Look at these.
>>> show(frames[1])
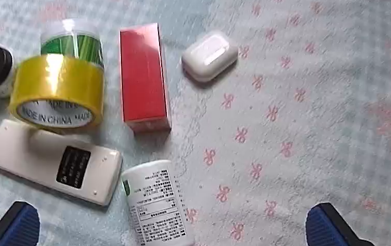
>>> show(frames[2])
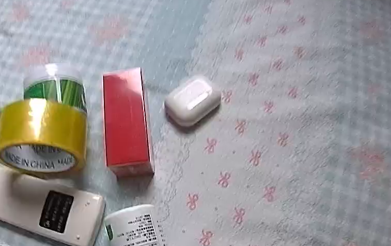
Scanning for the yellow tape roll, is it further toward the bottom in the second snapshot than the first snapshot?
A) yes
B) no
A

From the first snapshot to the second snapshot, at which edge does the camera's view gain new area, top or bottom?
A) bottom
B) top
B

